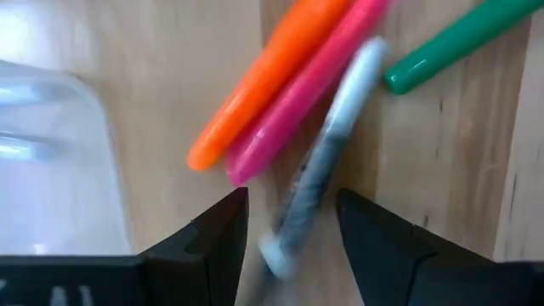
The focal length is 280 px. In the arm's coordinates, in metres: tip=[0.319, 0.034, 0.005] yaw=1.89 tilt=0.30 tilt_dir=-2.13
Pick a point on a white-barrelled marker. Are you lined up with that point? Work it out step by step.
White-barrelled marker: at (327, 145)
Spot straight below the gripper: (299, 204)
Error right in the picture ≈ 0.010 m
Error up in the picture ≈ 0.024 m
Picture right, in the arm's axes = (cos(yaw), sin(yaw)) = (cos(1.89), sin(1.89)) = (-0.314, 0.949)
Picture up, in the arm's axes = (-sin(yaw), cos(yaw)) = (-0.949, -0.314)
Move = error right * picture right + error up * picture up = 0.010 * (-0.314, 0.949) + 0.024 * (-0.949, -0.314) = (-0.026, 0.002) m
Target = tip + move = (0.319, 0.034) + (-0.026, 0.002) = (0.293, 0.036) m
Distance to move = sqrt((-0.026)^2 + 0.002^2) = 0.026 m
Lined up (within 0.02 m)? 0.026 >= 0.02, so no
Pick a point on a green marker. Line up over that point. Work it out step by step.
Green marker: at (460, 38)
Spot straight below the gripper: (299, 204)
Error right in the picture ≈ 0.050 m
Error up in the picture ≈ 0.057 m
Picture right, in the arm's axes = (cos(yaw), sin(yaw)) = (cos(1.89), sin(1.89)) = (-0.314, 0.949)
Picture up, in the arm's axes = (-sin(yaw), cos(yaw)) = (-0.949, -0.314)
Move = error right * picture right + error up * picture up = 0.050 * (-0.314, 0.949) + 0.057 * (-0.949, -0.314) = (-0.070, 0.030) m
Target = tip + move = (0.319, 0.034) + (-0.070, 0.030) = (0.249, 0.064) m
Distance to move = sqrt((-0.070)^2 + 0.030^2) = 0.076 m
Lined up to begin with (within 0.02 m)? 0.076 >= 0.02, so no
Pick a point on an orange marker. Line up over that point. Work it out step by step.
Orange marker: at (264, 76)
Spot straight below the gripper: (299, 204)
Error right in the picture ≈ -0.012 m
Error up in the picture ≈ 0.048 m
Picture right, in the arm's axes = (cos(yaw), sin(yaw)) = (cos(1.89), sin(1.89)) = (-0.314, 0.949)
Picture up, in the arm's axes = (-sin(yaw), cos(yaw)) = (-0.949, -0.314)
Move = error right * picture right + error up * picture up = -0.012 * (-0.314, 0.949) + 0.048 * (-0.949, -0.314) = (-0.042, -0.026) m
Target = tip + move = (0.319, 0.034) + (-0.042, -0.026) = (0.277, 0.008) m
Distance to move = sqrt((-0.042)^2 + (-0.026)^2) = 0.049 m
Lined up to begin with (within 0.02 m)? 0.049 >= 0.02, so no
